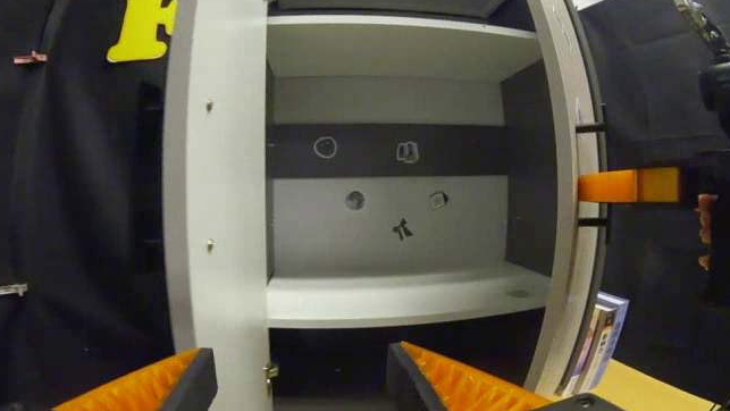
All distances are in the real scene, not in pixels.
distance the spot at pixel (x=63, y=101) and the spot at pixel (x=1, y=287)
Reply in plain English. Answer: The spot at pixel (x=63, y=101) and the spot at pixel (x=1, y=287) sit about 60.7 cm from each other.
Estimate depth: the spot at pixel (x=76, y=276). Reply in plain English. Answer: The spot at pixel (x=76, y=276) sits 70.5 cm from the camera.
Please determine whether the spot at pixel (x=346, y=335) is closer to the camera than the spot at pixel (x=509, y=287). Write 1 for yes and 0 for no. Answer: 0
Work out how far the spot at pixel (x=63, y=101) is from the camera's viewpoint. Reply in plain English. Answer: The spot at pixel (x=63, y=101) lies at roughly 69.4 cm from the camera.
